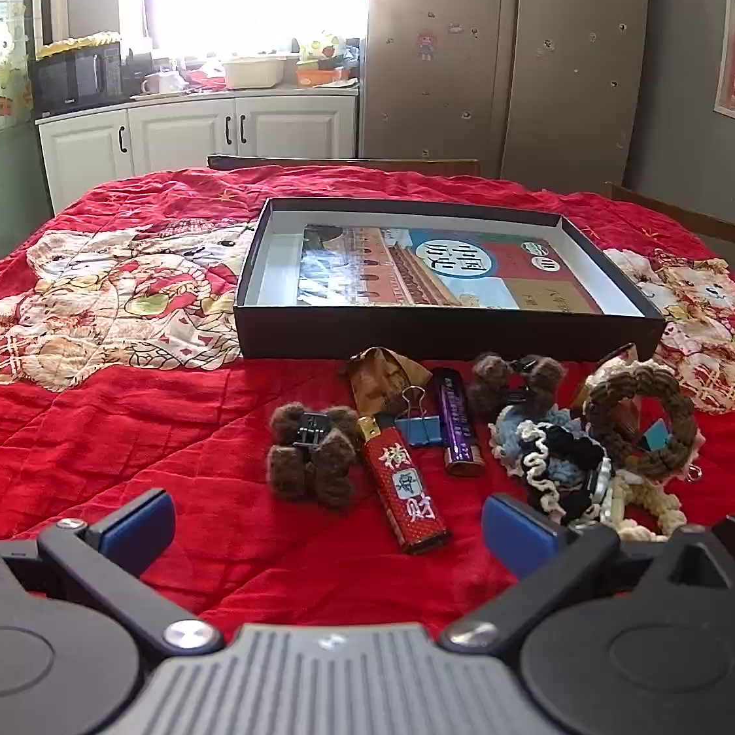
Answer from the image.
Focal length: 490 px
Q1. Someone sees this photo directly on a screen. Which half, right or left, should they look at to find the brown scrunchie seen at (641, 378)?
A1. Right.

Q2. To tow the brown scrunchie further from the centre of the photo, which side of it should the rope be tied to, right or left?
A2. Right.

